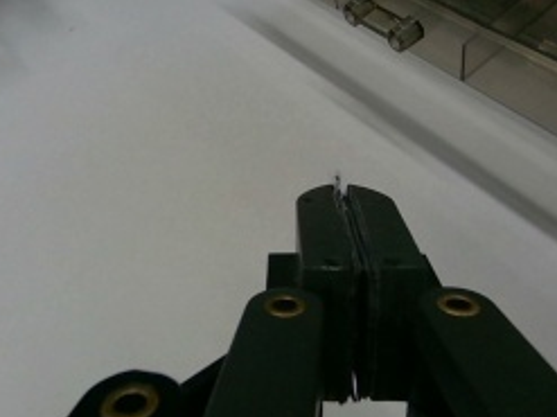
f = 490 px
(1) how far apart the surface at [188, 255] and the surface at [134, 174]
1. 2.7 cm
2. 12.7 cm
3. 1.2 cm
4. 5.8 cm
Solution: 4
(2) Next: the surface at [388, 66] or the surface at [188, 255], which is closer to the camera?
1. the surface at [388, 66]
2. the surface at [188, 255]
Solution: 2
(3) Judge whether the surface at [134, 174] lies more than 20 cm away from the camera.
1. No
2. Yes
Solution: 2
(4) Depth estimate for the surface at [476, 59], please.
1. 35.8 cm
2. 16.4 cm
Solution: 2
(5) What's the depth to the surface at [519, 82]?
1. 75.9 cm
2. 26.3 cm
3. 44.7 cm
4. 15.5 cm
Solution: 4
